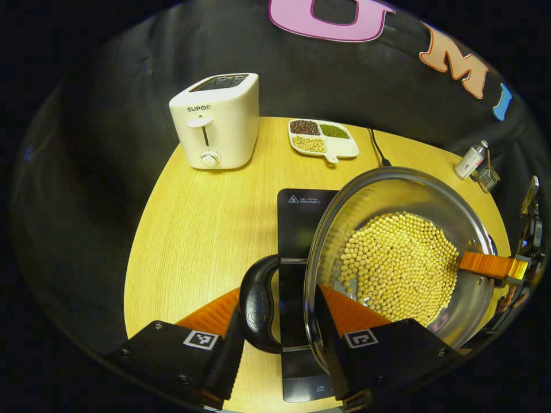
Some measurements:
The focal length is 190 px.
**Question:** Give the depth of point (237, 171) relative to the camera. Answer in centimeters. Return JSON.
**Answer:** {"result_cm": 31.4}

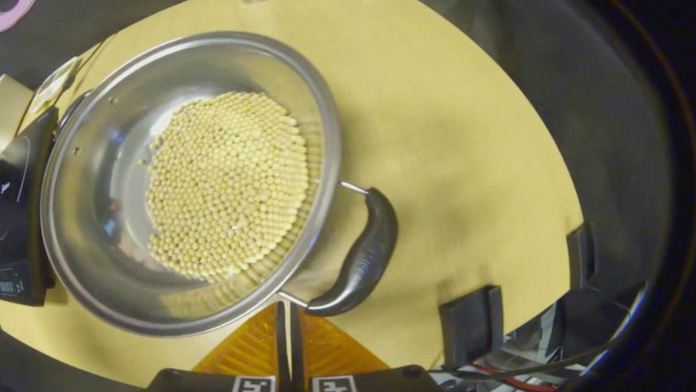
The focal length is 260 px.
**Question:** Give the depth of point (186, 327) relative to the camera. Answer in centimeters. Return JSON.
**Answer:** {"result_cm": 10.9}

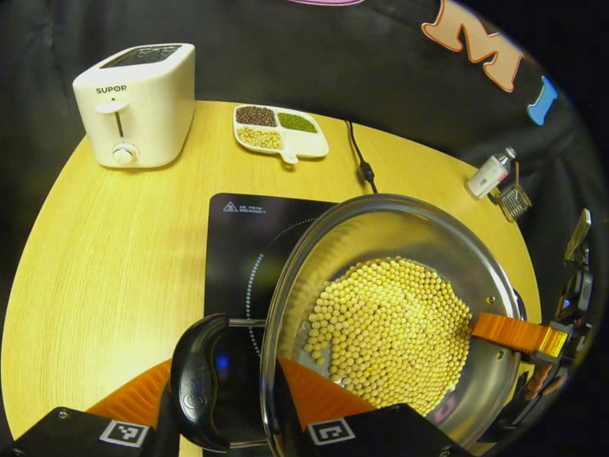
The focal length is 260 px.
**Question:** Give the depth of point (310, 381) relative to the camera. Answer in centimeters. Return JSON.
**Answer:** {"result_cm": 10.6}

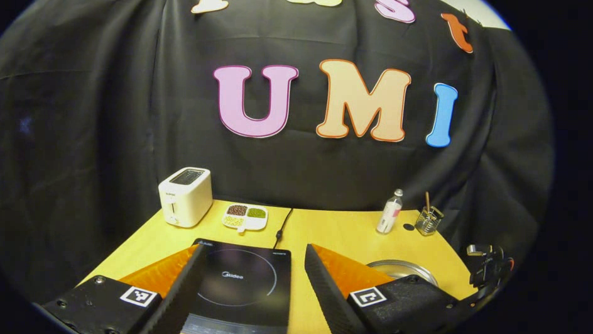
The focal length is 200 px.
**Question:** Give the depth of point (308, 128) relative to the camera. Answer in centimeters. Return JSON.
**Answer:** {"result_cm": 66.3}

